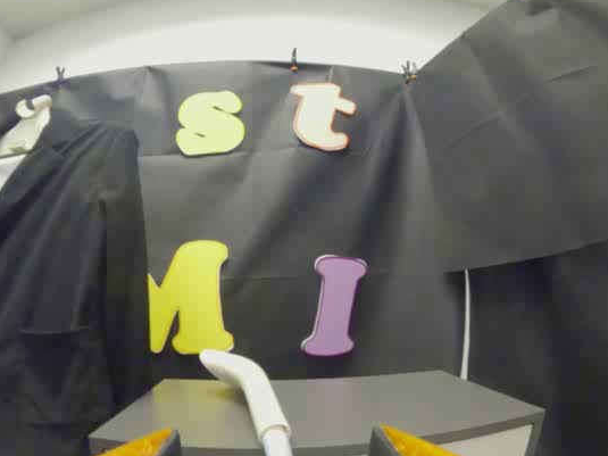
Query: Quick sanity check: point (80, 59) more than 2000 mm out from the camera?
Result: no
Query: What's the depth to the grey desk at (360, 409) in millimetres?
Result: 397
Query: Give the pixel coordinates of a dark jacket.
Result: (32, 296)
